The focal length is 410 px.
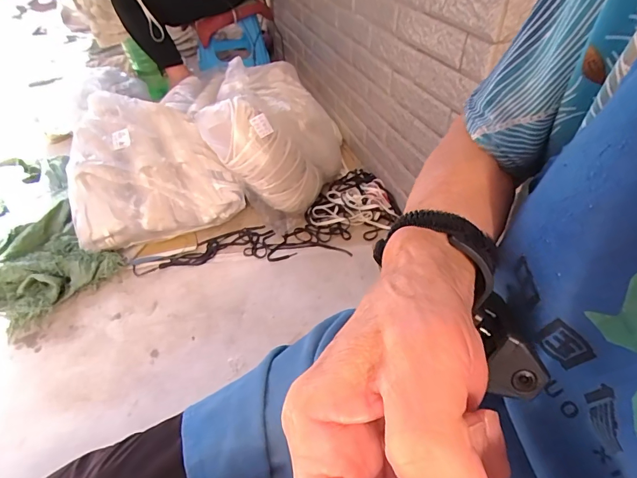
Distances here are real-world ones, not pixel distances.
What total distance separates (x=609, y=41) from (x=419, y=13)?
0.667 meters

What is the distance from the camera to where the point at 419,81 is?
0.829 metres

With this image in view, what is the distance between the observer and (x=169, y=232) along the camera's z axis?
41.62 inches

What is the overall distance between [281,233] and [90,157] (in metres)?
0.523

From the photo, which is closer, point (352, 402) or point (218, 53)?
point (352, 402)

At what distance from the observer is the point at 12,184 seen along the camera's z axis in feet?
4.290

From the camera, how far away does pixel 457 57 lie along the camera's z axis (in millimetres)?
706

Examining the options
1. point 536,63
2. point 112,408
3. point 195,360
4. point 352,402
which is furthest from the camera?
point 195,360

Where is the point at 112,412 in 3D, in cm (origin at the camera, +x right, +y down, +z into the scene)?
(-35.1, 29.4, 69.3)

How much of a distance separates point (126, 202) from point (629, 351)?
105.3 cm

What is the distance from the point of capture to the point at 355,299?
0.865 meters

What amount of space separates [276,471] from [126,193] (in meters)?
0.887

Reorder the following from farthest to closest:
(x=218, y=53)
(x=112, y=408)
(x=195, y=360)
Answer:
(x=218, y=53), (x=195, y=360), (x=112, y=408)

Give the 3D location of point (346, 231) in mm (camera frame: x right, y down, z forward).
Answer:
(73, -20, 1057)

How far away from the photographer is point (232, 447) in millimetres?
316

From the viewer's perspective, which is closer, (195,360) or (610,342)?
(610,342)

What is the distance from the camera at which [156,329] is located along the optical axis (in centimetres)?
84.9

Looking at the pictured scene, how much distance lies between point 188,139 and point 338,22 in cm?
57.7

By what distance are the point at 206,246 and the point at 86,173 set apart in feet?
1.128

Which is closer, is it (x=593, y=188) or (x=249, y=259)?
(x=593, y=188)

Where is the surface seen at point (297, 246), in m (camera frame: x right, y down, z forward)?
(-0.052, 0.020, 1.021)

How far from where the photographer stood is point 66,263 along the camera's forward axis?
93.1 cm

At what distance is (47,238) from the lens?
1064mm
